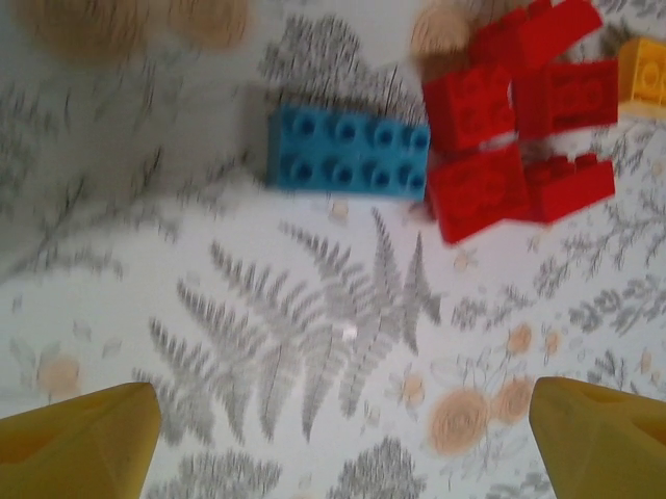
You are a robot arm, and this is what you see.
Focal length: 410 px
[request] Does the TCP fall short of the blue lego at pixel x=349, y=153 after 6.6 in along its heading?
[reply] nope
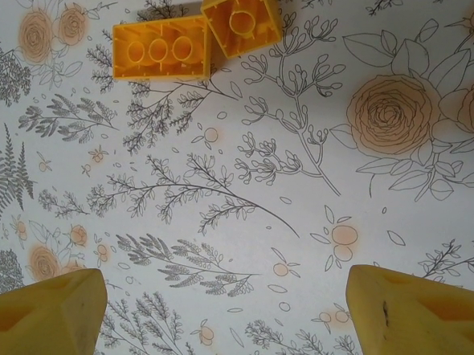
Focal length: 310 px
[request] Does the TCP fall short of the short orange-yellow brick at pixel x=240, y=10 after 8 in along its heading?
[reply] nope
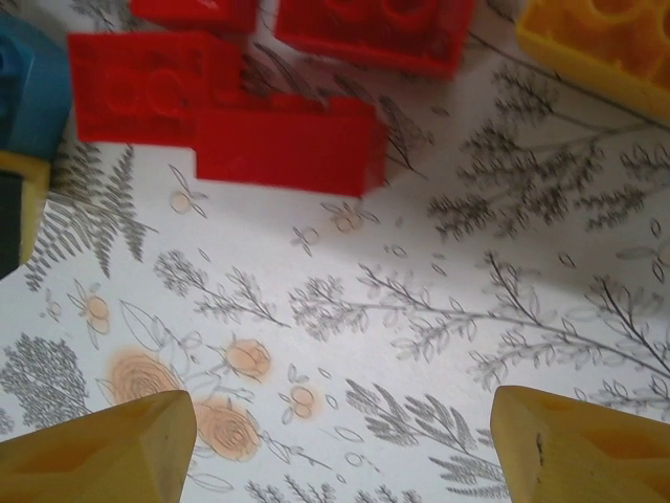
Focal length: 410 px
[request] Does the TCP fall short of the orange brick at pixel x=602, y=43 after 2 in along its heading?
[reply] nope
